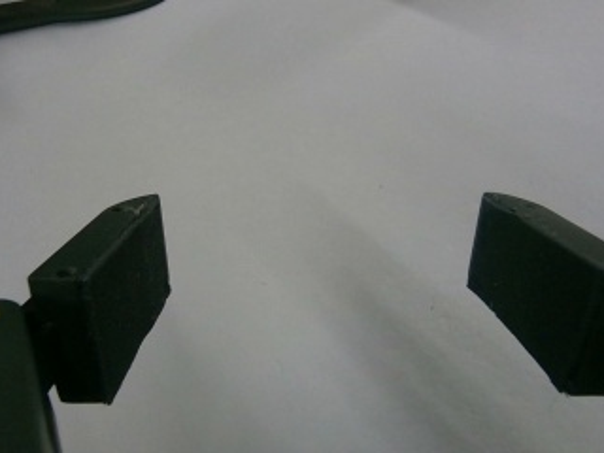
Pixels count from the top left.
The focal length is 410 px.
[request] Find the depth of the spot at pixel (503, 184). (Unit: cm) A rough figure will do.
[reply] 17cm, roughly.
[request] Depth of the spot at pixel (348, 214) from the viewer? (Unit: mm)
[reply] 178mm.
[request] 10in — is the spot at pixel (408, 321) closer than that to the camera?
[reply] Yes
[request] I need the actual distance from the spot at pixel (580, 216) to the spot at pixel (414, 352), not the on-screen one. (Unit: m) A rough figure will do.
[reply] Just about 0.08m.
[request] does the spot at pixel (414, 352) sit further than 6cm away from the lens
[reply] Yes
